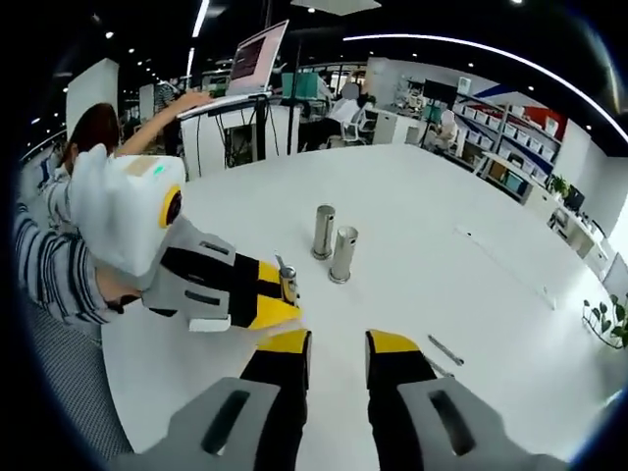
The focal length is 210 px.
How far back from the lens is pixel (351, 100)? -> ~2106mm
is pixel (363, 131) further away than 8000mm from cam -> no
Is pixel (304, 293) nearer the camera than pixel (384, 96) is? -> yes
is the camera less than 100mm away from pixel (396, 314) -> no
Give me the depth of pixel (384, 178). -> ~482mm
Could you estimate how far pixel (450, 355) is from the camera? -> ~160mm
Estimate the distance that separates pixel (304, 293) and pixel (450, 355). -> ~170mm
